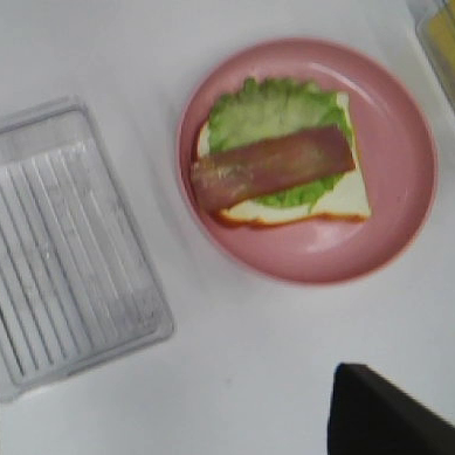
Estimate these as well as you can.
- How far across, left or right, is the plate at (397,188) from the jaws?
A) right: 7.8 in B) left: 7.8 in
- A) right: 7.8 in
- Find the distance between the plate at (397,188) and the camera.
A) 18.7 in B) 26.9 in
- A) 18.7 in
